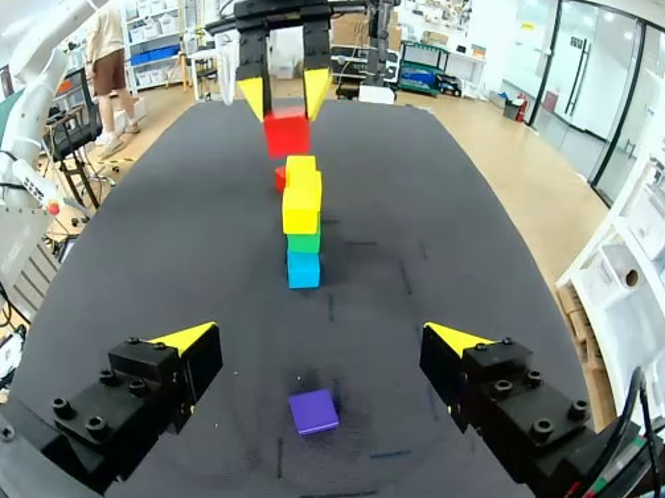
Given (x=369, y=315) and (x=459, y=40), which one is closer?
(x=369, y=315)

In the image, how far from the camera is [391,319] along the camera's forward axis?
0.267 metres

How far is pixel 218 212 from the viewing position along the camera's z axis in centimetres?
35.3

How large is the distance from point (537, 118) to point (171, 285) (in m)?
5.176

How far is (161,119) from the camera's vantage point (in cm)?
238.6

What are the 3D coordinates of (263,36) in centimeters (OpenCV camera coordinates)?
(-5.5, -16.8, 17.0)

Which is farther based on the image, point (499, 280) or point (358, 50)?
point (358, 50)

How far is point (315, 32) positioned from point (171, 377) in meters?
0.228

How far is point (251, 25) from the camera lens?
0.162 m

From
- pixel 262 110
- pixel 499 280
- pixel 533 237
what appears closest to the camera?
pixel 262 110

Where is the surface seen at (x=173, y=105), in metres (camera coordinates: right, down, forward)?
(-1.957, -1.737, 2.691)

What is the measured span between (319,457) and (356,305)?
151mm

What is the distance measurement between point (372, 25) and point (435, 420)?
277.1 cm

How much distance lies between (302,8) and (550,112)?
4931mm

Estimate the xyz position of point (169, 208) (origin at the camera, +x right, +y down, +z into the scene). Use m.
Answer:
(-0.235, -0.056, 0.352)

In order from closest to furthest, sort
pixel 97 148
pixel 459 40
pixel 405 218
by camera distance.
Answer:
1. pixel 405 218
2. pixel 97 148
3. pixel 459 40

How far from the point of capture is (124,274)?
0.268 metres

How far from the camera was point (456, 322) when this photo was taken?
0.265 metres

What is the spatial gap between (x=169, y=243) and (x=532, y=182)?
275.8 centimetres

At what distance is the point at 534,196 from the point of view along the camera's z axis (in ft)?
6.241

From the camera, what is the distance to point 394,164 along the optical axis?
468 millimetres

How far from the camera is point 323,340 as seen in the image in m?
0.248

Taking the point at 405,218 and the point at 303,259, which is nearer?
the point at 303,259
